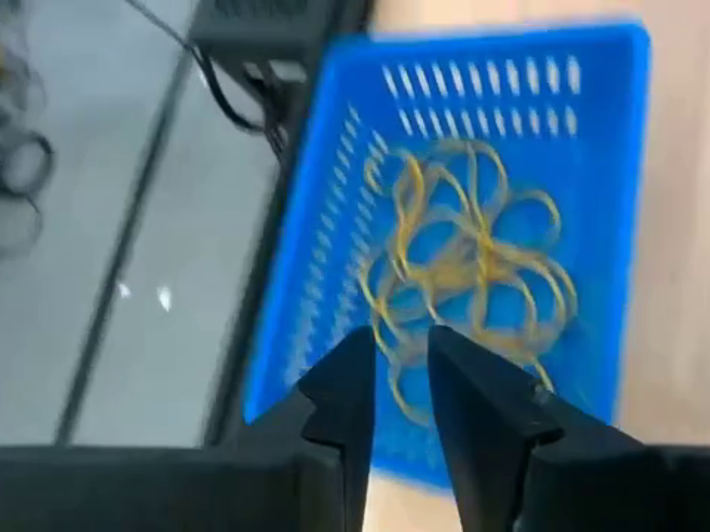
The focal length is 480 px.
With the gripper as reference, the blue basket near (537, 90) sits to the right.
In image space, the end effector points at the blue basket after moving up.
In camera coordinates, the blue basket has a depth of 178 mm.
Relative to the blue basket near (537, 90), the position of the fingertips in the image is lower.
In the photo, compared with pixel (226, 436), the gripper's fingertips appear higher.
